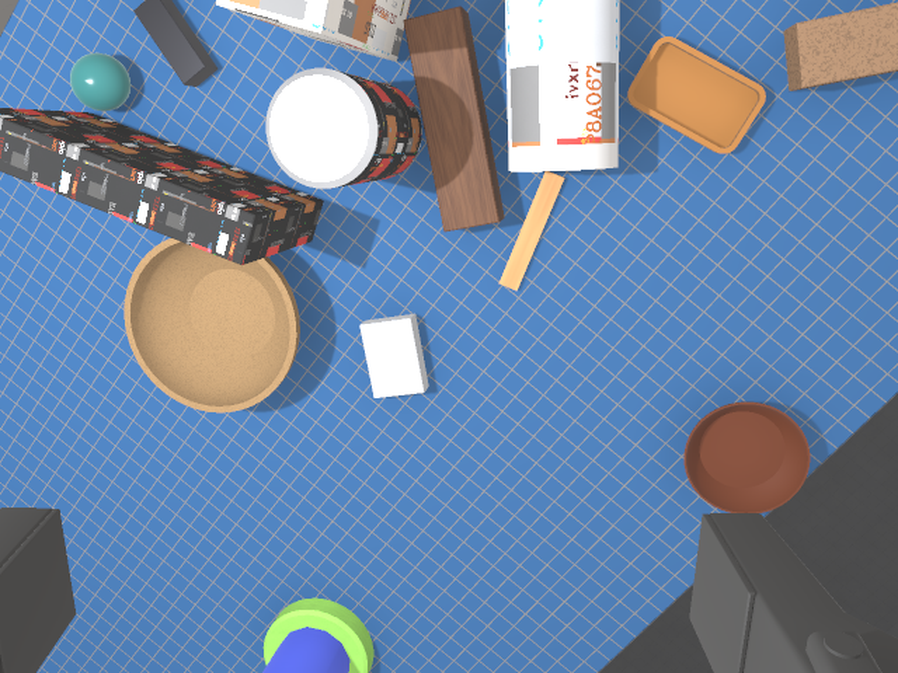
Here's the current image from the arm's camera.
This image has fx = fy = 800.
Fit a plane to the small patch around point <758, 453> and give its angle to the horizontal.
0°
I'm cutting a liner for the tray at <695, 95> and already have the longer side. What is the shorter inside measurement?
4 centimeters
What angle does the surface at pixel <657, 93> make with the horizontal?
0°
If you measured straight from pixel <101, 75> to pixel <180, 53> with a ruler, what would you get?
6 centimeters
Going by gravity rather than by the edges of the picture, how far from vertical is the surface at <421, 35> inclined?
90°
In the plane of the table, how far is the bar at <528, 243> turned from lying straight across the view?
69°
